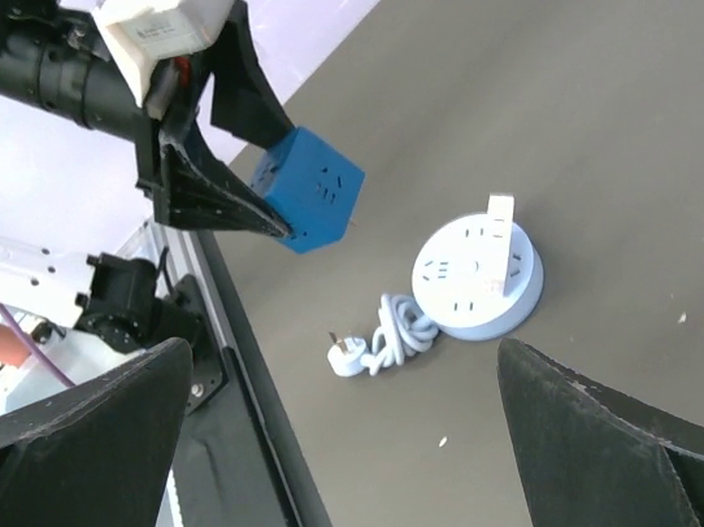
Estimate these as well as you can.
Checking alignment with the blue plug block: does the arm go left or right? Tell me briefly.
I'm going with left.
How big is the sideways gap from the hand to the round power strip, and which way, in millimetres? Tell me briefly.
My estimate is 86 mm to the right.
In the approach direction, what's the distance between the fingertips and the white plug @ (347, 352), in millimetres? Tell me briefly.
About 158 mm along the axis.
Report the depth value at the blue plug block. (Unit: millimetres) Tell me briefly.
Estimated at 330 mm.
